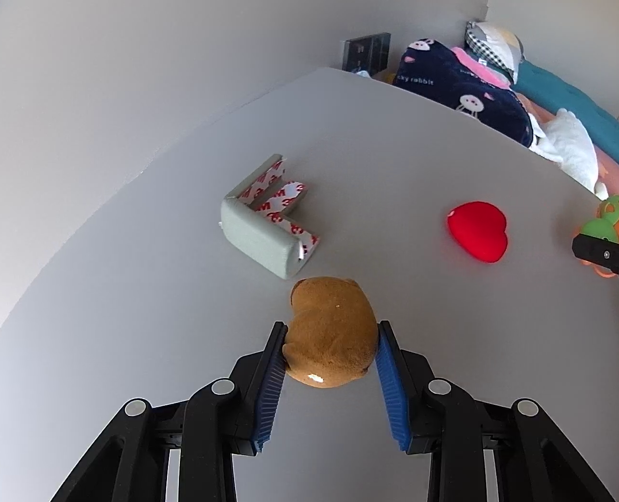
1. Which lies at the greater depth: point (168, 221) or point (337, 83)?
Point (337, 83), it's more distant.
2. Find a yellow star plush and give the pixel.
I don't see a yellow star plush.
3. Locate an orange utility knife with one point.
I can't see the orange utility knife here.
